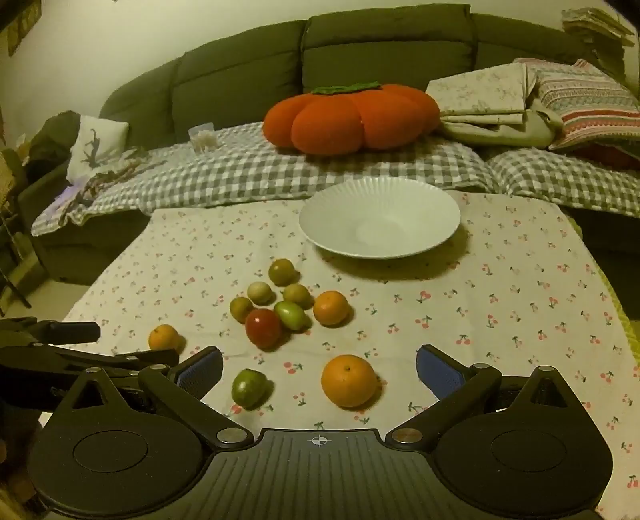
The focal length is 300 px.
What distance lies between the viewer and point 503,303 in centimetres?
27.1

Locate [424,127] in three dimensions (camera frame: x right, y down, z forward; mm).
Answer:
(191, -277, 482)

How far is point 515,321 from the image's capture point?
9.88 inches

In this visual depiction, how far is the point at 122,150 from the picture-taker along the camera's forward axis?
40.83 inches

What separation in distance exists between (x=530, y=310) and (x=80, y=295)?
1.437 meters

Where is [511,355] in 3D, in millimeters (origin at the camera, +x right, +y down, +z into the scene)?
(172, 71, 224)

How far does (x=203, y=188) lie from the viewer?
0.556 meters

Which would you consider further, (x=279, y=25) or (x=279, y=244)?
(x=279, y=25)

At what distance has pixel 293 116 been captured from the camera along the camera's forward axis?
19.08 inches

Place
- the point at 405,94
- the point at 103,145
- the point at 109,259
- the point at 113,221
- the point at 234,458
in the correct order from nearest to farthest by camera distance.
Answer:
the point at 234,458 < the point at 405,94 < the point at 113,221 < the point at 109,259 < the point at 103,145

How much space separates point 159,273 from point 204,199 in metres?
0.207

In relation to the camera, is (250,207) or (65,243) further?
(65,243)

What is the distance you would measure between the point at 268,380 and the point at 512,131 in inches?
24.88

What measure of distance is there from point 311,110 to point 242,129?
503 millimetres

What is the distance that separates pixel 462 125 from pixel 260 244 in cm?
50.4

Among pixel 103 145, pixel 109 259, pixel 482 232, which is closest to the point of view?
pixel 482 232

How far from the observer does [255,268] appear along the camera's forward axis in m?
0.379

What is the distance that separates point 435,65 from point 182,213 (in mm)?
839

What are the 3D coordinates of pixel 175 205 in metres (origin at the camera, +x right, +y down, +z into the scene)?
(-0.314, -0.156, 0.579)

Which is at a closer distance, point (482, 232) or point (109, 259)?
point (482, 232)

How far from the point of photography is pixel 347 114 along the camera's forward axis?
1.467 ft

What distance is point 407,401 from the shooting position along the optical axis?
21.6 centimetres

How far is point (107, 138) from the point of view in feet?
3.239
